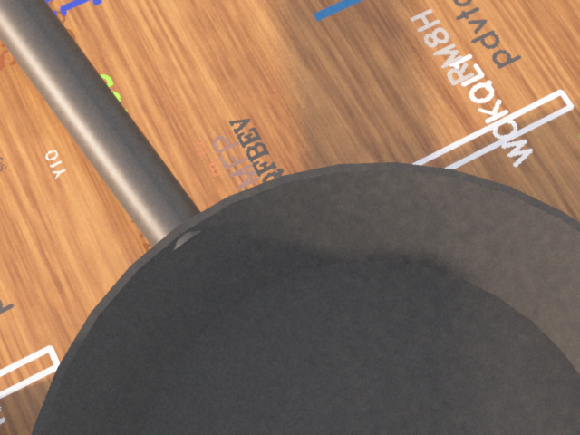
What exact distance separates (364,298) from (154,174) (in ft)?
0.317

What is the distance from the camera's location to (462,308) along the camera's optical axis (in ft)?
1.026

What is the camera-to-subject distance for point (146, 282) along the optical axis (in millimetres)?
280

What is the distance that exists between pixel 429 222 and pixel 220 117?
102 mm

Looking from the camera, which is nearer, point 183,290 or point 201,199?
point 183,290

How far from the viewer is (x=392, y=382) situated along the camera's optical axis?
0.998ft

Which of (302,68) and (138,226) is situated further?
(302,68)

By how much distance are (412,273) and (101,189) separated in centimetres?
13.3

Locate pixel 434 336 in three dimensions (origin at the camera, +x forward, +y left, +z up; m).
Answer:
(0.309, -0.057, -0.047)

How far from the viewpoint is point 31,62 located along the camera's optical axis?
0.284 metres

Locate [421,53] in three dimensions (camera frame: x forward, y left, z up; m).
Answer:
(0.349, -0.058, 0.072)

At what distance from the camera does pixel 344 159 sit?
13.19 inches

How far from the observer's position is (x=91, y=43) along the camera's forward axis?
1.149ft

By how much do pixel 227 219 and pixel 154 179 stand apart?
0.097 feet

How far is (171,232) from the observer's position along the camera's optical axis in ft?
0.914

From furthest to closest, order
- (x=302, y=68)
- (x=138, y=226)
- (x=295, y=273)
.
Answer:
(x=302, y=68) > (x=295, y=273) > (x=138, y=226)

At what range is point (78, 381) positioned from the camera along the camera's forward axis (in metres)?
0.270

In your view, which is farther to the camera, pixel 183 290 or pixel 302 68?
pixel 302 68

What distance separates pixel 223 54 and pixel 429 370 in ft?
0.528

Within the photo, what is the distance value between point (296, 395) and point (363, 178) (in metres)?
0.087

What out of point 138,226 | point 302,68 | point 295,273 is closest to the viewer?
point 138,226

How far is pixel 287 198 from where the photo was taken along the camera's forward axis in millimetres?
289

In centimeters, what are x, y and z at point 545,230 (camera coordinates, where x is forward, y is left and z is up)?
(28.6, -9.2, -0.5)
